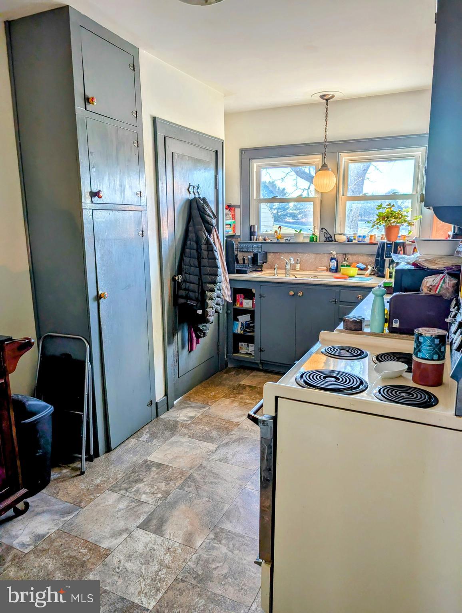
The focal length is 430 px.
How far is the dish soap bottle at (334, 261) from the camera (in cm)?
413.9
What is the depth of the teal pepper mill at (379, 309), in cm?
192.1
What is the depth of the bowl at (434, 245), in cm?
224.7
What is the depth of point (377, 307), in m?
1.891
